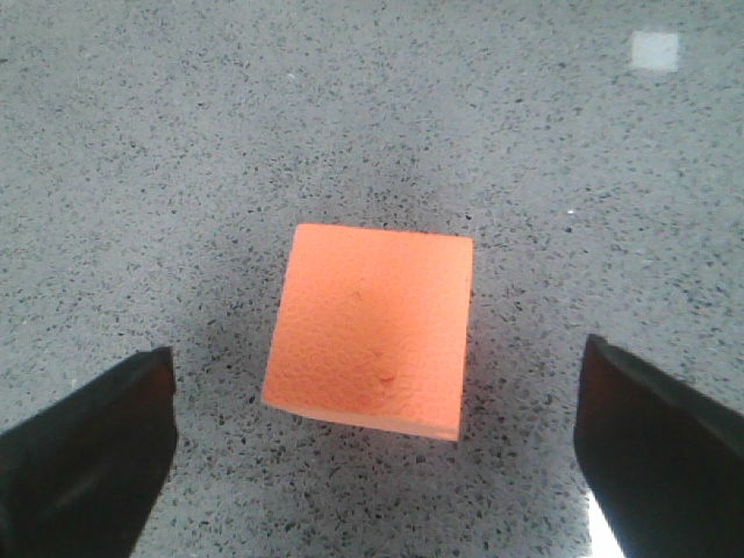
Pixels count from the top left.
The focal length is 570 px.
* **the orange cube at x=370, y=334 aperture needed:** 2.3 inches
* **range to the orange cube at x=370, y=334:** 6.8 inches
